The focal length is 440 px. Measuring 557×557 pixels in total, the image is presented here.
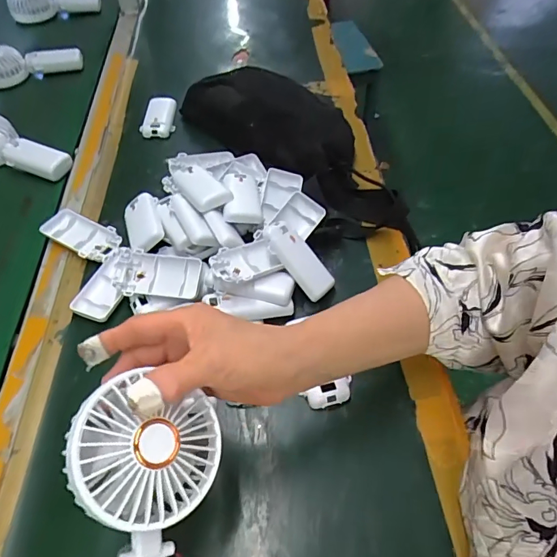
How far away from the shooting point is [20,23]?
39.62 inches

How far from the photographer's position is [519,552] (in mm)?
261

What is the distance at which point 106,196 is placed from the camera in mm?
587

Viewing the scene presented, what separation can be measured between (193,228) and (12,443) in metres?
0.265

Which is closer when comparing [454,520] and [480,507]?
[480,507]

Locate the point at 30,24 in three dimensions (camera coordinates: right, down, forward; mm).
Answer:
(-572, -585, 1017)

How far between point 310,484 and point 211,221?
28.4 cm

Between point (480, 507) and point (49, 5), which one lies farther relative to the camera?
point (49, 5)

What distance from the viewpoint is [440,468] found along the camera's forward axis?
0.379 meters

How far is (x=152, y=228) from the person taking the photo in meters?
0.513

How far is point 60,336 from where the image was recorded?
45.9cm

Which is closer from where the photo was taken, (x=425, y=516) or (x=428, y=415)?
(x=425, y=516)

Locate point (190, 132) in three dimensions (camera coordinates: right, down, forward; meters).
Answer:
(-0.139, -0.231, 0.696)

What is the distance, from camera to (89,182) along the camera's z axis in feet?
1.957

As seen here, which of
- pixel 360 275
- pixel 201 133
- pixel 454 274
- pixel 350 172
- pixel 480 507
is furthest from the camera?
pixel 201 133

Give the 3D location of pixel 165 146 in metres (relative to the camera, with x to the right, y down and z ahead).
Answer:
(-0.175, -0.203, 0.681)

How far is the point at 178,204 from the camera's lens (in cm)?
51.8

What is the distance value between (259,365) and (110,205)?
411 millimetres

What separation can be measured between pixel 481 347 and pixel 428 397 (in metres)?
0.078

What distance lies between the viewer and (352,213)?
56.2 cm

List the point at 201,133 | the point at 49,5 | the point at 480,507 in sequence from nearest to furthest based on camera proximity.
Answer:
the point at 480,507, the point at 201,133, the point at 49,5

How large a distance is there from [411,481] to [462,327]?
0.140 metres

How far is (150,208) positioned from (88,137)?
0.771 ft
